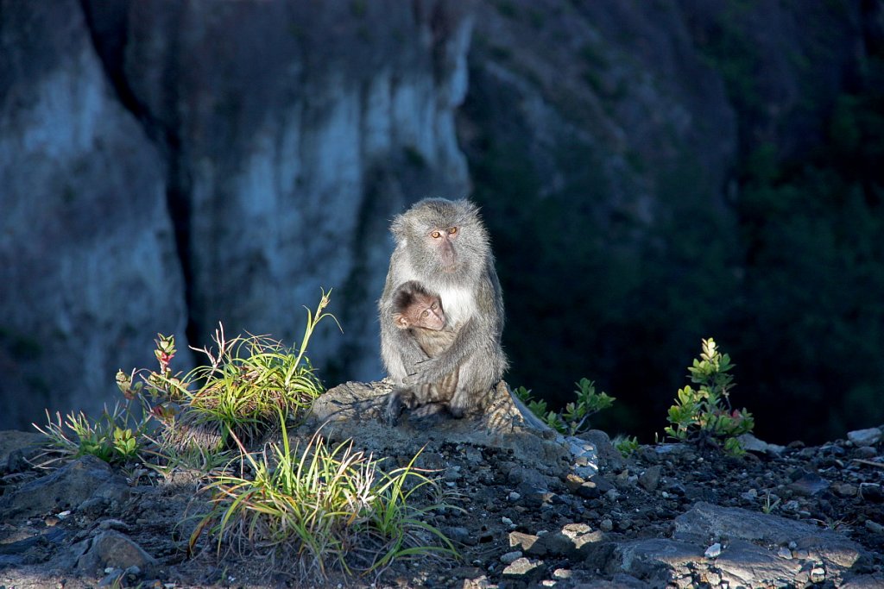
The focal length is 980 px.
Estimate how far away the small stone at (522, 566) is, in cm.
396.5
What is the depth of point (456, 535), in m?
4.281
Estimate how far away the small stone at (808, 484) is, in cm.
516.0
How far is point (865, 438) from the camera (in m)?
6.031
